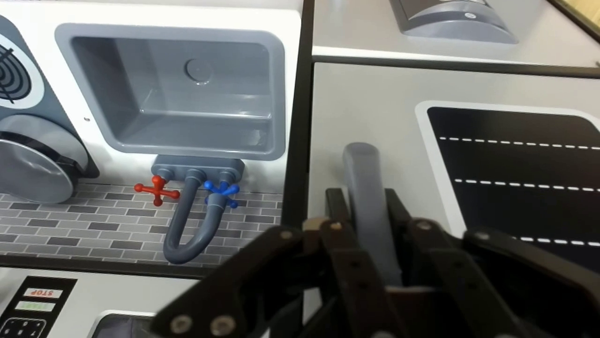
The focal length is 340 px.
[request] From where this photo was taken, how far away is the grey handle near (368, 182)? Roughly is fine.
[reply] 17 centimeters
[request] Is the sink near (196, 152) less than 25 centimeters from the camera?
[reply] no
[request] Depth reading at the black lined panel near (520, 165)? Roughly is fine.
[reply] 21 centimeters
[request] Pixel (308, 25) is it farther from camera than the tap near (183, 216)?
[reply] no
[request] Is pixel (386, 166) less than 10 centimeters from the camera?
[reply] no
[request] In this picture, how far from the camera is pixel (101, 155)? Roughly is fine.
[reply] 51 centimeters
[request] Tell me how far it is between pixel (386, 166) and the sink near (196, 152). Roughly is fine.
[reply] 34 centimeters
